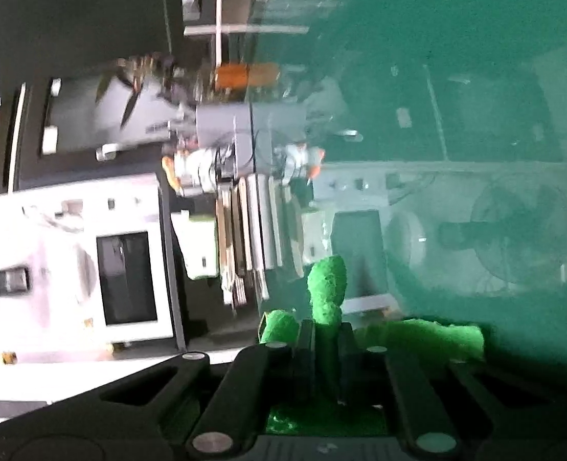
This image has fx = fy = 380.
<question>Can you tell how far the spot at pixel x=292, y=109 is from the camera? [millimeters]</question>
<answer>From the viewpoint of this photo, the spot at pixel x=292, y=109 is 312 mm away.</answer>
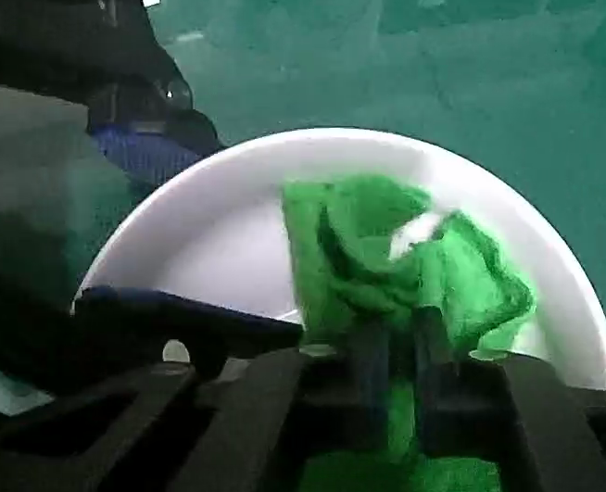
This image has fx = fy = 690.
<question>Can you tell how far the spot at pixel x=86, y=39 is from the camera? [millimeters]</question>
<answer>From the viewpoint of this photo, the spot at pixel x=86, y=39 is 123 mm away.</answer>
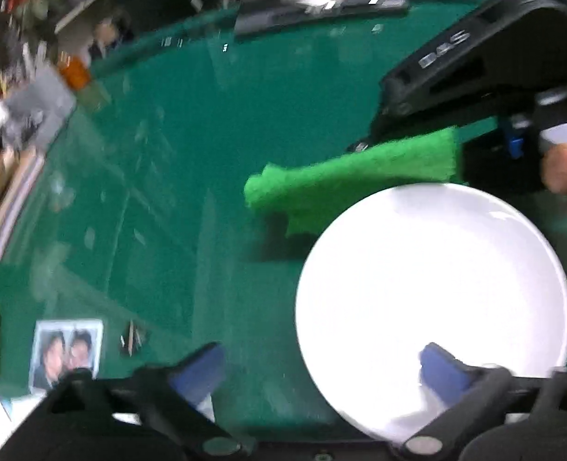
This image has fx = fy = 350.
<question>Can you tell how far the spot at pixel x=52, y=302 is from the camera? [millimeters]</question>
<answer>From the viewpoint of this photo, the spot at pixel x=52, y=302 is 241 mm away.</answer>
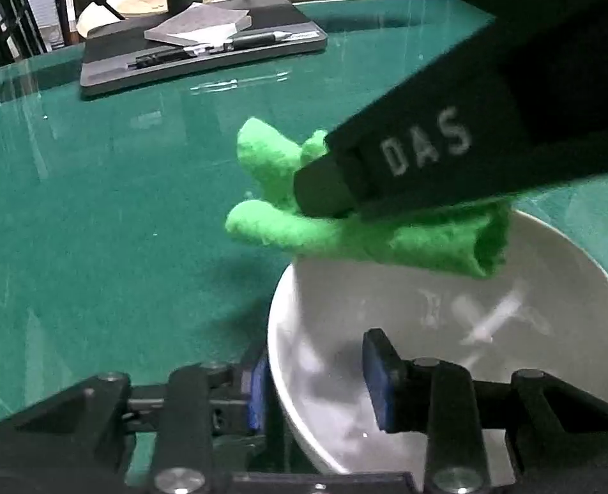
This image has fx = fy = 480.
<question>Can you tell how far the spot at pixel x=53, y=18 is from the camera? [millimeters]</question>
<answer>From the viewpoint of this photo, the spot at pixel x=53, y=18 is 2351 mm away.</answer>
